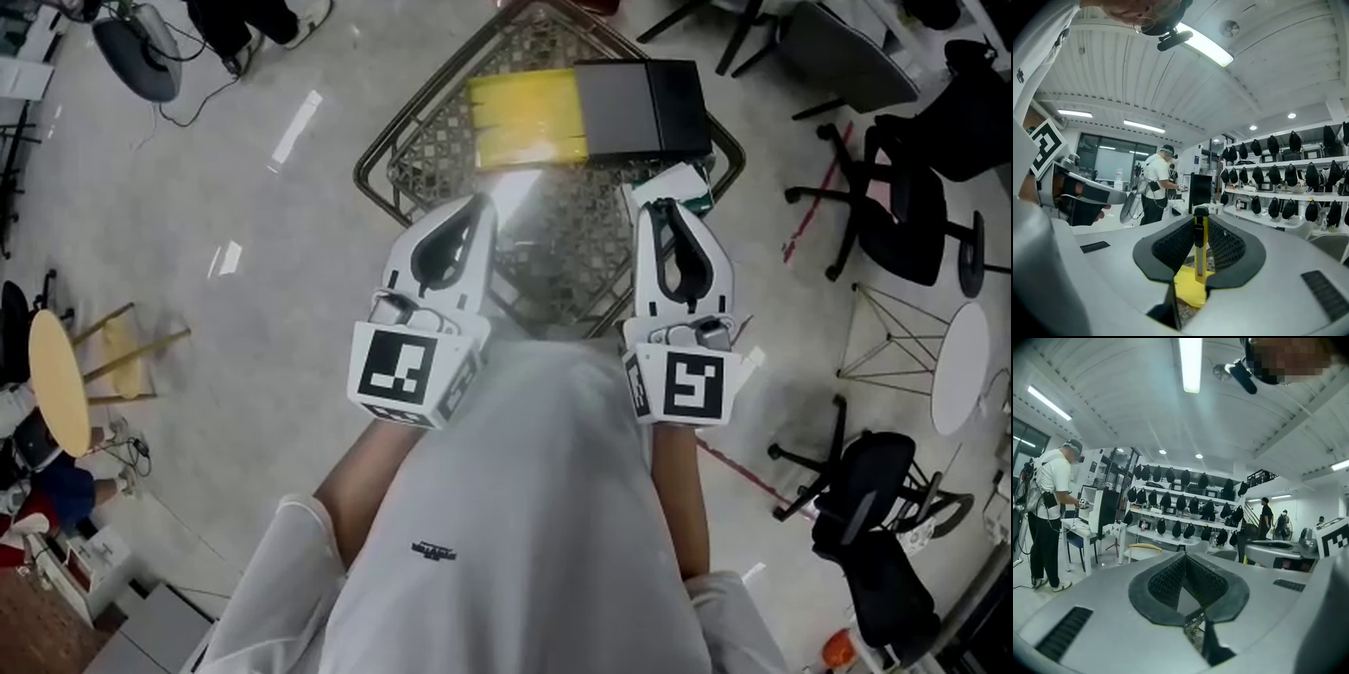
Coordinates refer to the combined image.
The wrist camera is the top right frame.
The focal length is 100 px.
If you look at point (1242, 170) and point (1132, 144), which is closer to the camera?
point (1242, 170)

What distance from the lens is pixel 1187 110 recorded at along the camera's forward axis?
236.4cm

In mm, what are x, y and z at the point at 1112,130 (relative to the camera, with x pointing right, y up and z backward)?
(-3009, 1588, -3862)

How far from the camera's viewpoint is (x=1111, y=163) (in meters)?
4.031

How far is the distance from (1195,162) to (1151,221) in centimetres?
419.0

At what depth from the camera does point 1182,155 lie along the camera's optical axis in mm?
5009

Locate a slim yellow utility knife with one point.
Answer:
(1197,252)

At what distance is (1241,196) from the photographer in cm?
154.3

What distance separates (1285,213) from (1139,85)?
318.5 cm

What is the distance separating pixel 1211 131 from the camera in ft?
9.953

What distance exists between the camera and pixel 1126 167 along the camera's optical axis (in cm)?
427.7

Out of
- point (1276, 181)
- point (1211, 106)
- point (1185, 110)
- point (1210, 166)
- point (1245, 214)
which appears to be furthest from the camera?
point (1210, 166)

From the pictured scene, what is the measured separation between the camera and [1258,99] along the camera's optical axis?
1.408m

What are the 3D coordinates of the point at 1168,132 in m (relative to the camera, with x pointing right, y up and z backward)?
(-0.513, 1.428, -3.894)

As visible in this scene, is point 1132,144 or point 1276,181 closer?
point 1276,181

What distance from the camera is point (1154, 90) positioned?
1.827m

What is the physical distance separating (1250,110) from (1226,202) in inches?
85.44

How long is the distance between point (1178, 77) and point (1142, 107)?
1.429 meters
